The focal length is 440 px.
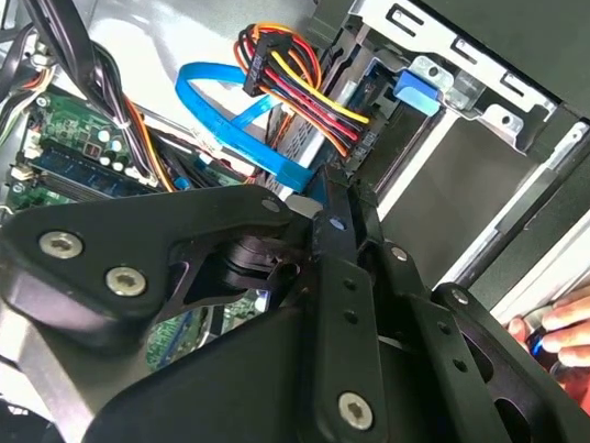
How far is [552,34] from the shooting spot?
0.441 ft

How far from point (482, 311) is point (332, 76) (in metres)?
0.133

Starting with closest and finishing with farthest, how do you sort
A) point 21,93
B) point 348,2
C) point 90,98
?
point 348,2, point 90,98, point 21,93

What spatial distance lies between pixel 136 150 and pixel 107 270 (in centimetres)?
20.1

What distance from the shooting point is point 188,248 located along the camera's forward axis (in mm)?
92

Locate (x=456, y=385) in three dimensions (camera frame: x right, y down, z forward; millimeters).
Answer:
(30, 30, 79)

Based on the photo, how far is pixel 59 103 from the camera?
0.976 ft

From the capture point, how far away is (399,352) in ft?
0.306

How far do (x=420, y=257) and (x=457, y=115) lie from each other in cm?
10.4

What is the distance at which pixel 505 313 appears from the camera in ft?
1.428

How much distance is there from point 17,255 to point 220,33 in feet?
0.857

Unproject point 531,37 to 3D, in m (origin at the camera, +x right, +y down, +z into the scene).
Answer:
(0.075, -0.059, 0.135)

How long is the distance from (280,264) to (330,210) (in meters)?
0.023

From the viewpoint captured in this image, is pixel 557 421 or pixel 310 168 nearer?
pixel 557 421

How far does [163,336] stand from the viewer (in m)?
0.409

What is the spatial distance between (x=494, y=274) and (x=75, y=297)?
165mm

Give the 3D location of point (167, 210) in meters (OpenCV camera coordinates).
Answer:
(-0.027, -0.002, 0.093)

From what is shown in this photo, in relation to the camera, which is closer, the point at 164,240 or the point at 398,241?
the point at 164,240

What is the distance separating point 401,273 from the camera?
0.119 metres

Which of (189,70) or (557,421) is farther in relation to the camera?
(189,70)

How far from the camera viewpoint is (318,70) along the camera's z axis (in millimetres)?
214

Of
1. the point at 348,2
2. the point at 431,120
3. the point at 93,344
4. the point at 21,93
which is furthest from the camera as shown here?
the point at 21,93

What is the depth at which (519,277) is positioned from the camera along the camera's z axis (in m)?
0.182
